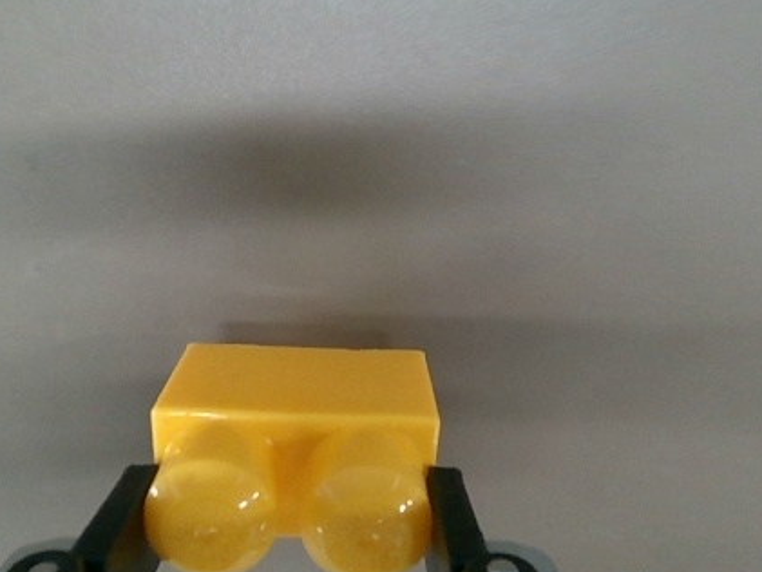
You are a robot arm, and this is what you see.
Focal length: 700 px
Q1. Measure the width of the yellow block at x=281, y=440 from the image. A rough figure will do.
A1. 6cm

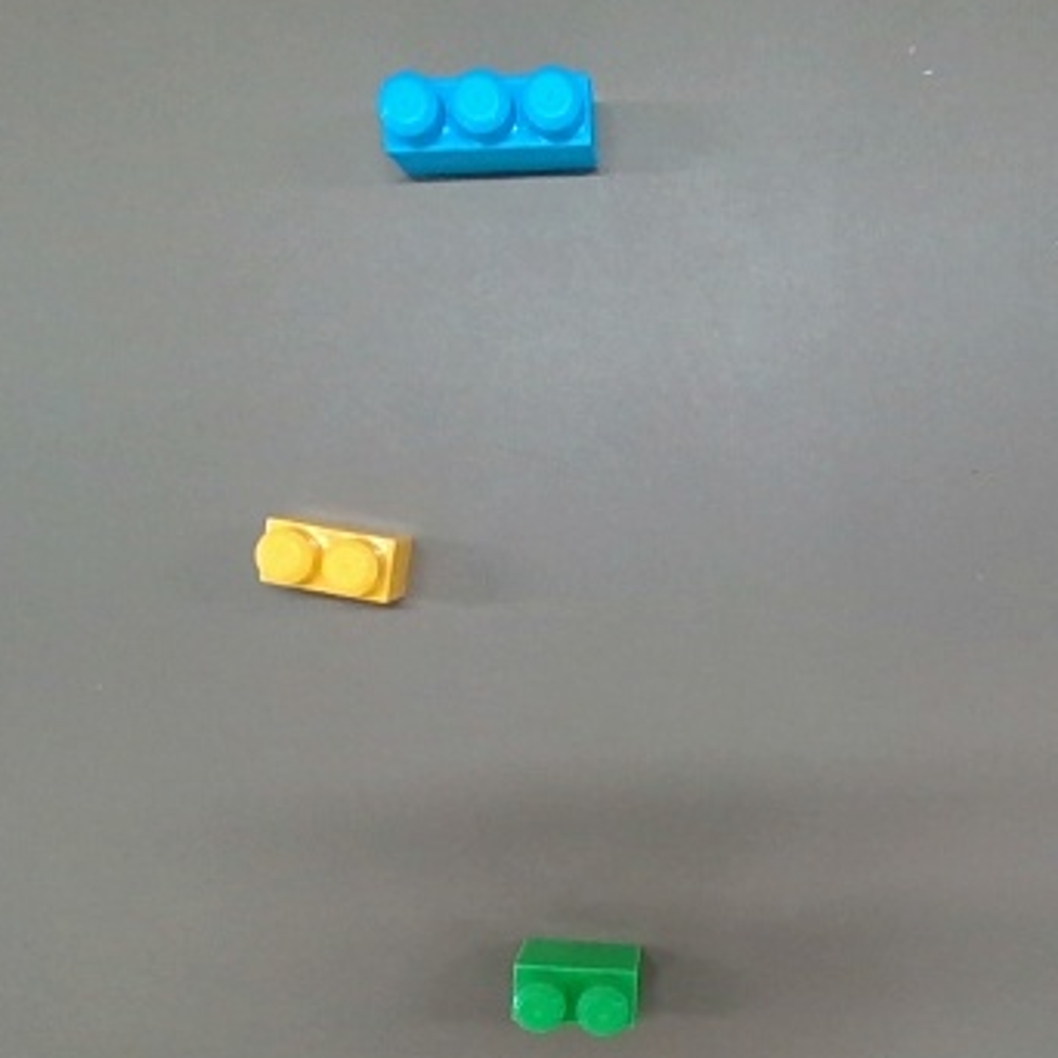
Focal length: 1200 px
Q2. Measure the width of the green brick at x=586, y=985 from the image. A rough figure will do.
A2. 4cm

